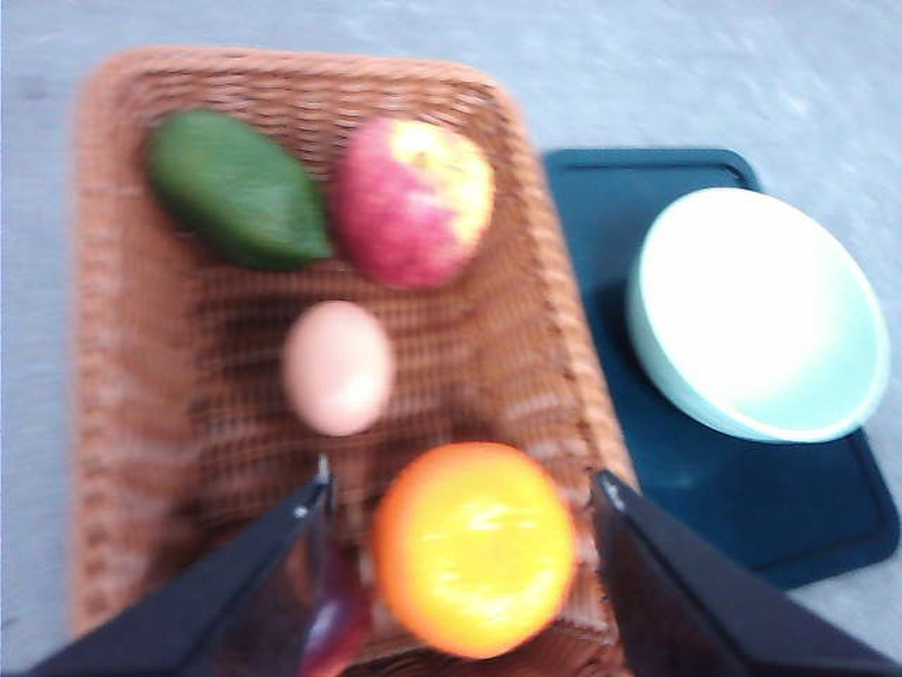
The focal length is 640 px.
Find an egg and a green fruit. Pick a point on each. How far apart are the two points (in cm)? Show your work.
Egg: pixel (337, 366), depth ≈ 26.0 cm
Green fruit: pixel (237, 189), depth ≈ 26.5 cm
Offset in the image plane ≈ 8.4 cm
Depth offset = 26.5 - 26.0 = 0.5 cm
Distance = sqrt(offset in the image plane^2 + depth offset^2) = sqrt(8.4^2 + 0.5^2) = 8.4 cm
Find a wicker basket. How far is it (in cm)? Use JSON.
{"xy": [127, 466], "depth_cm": 21.8}
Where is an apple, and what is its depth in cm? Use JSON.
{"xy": [415, 199], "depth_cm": 26.6}
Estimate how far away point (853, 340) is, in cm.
34.4
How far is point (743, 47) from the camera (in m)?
0.505
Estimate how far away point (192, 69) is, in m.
0.281
